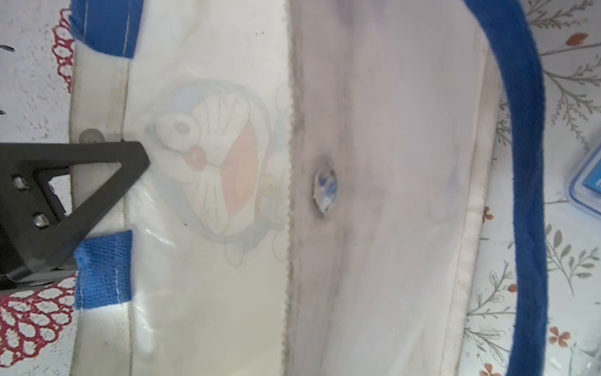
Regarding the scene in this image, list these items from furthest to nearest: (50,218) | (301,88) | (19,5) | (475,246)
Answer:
1. (19,5)
2. (475,246)
3. (50,218)
4. (301,88)

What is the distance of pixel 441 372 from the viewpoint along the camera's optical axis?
10.72 inches

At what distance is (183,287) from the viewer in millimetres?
240

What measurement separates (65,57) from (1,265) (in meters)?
0.444

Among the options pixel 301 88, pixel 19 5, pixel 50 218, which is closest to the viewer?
pixel 301 88

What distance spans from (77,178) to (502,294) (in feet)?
0.992

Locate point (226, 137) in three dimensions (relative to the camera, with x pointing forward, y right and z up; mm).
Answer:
(247, -53, 33)

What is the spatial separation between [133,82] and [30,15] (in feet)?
1.213

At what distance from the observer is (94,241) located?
0.696 ft

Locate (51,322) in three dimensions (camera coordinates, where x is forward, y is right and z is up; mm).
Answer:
(512, -400, -202)

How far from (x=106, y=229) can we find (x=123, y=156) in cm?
4.7

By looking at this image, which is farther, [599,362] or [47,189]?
[599,362]

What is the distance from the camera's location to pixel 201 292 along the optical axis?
0.244m

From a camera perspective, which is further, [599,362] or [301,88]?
[599,362]

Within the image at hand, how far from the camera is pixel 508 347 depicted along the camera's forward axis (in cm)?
24.6

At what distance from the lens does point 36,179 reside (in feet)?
0.566

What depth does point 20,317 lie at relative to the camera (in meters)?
0.484

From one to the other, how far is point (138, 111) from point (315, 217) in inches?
7.41

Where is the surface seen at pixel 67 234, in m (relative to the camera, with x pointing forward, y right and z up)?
(0.168, -0.120, -0.022)

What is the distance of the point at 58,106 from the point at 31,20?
10.2cm

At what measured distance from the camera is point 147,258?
0.761 ft

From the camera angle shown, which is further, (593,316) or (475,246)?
(475,246)

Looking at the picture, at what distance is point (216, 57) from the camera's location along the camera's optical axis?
0.235m
